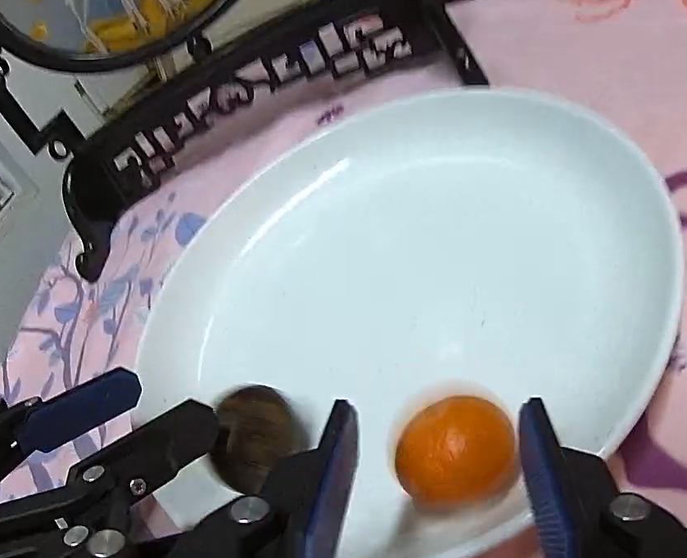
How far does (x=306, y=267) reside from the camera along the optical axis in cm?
27.7

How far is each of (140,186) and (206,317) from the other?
257 millimetres

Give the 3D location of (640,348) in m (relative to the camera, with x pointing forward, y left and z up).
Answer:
(0.137, -0.092, -0.022)

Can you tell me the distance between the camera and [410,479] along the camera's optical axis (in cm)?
14.6

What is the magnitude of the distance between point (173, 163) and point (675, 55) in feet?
1.417

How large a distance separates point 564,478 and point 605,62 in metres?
0.304

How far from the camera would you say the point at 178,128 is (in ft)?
1.402

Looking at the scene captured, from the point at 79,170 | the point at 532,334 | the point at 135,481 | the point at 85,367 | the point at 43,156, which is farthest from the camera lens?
the point at 43,156

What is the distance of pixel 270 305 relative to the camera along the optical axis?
0.896 ft

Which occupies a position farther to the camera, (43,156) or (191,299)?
(43,156)

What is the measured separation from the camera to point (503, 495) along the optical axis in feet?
0.440

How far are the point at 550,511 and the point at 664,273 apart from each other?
0.107 m

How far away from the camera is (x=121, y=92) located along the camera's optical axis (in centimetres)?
131.6

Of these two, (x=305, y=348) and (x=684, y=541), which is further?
(x=305, y=348)

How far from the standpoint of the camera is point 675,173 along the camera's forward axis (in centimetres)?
20.0

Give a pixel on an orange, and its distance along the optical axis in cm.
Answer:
(455,461), 13.6 cm

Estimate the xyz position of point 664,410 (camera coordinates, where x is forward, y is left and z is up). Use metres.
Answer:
(0.143, -0.108, -0.046)

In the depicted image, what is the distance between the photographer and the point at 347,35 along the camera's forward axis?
0.376 m

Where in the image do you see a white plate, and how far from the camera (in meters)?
(433, 244), 0.241 meters
